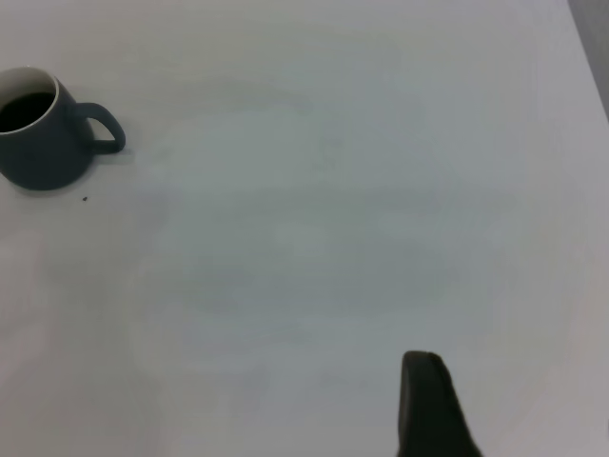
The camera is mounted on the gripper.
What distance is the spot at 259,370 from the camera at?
The depth is 19.0 in.
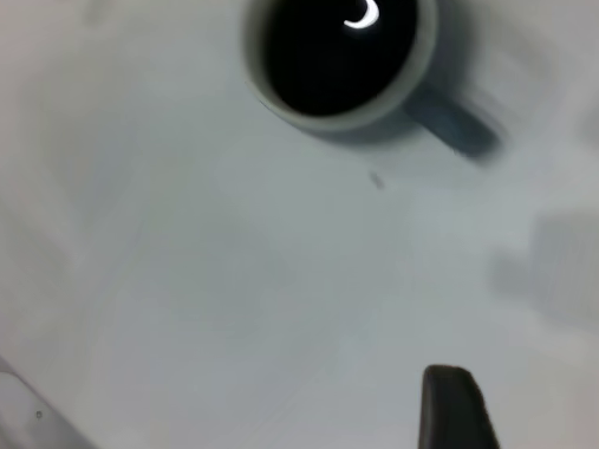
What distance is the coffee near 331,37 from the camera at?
The depth is 13.3 in.
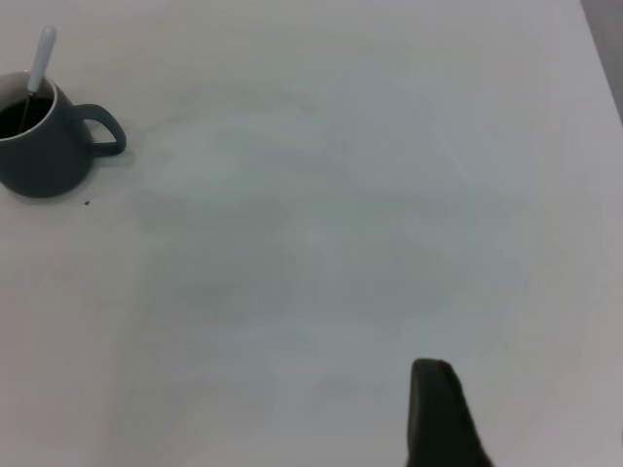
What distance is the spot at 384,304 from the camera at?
The depth is 20.2 in.
